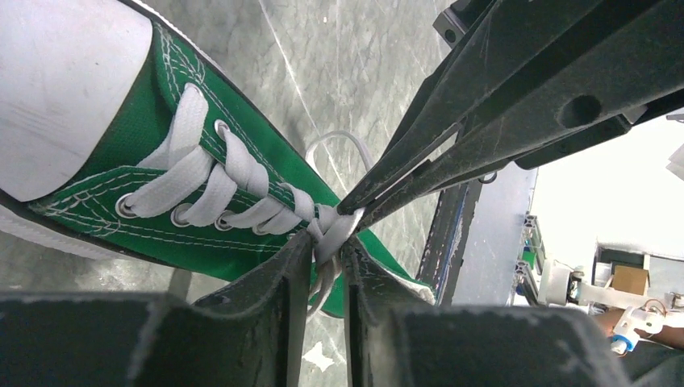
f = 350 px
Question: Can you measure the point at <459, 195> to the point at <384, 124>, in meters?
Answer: 0.206 m

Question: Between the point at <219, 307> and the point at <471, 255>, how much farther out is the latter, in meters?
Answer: 0.452 m

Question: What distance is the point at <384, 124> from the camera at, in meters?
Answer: 0.305 m

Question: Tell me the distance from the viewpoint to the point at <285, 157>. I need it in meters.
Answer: 0.169 m

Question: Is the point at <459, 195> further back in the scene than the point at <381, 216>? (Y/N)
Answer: Y

